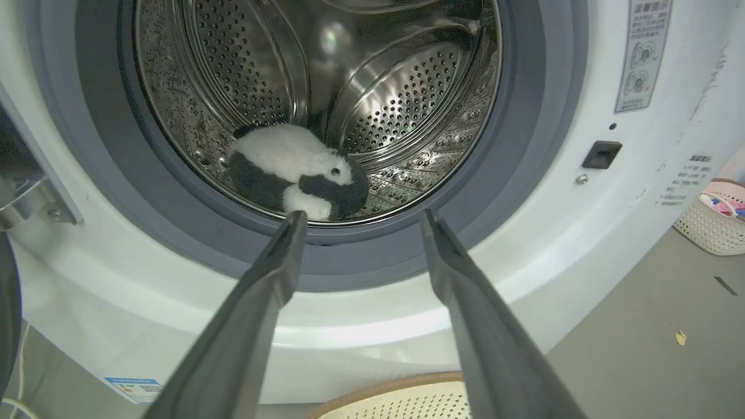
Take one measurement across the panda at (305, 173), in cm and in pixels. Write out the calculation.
Actual size ~ 20.7 cm
Edges: (227, 153), (368, 189)
Apparent size = sqrt((368 - 227)**2 + (189 - 153)**2) = 146 px
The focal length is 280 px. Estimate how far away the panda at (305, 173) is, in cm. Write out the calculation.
Distance from the camera = focal length * actual size / apparent size = 280 * 20.7 / 146 = 39.7 cm
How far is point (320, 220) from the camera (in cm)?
36.0
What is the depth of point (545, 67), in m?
0.164
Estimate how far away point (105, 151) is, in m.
0.183
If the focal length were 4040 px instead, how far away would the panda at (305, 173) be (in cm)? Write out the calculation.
Distance from the camera = focal length * actual size / apparent size = 4040 * 20.7 / 146 = 572.8 cm
